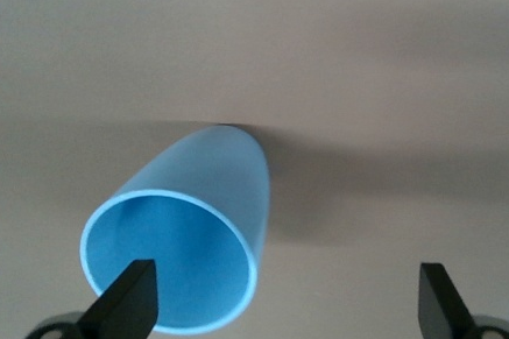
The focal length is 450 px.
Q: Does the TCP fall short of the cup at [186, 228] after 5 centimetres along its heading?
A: yes
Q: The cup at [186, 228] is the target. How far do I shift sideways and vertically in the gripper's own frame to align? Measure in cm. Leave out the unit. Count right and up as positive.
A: -6.9, -2.3
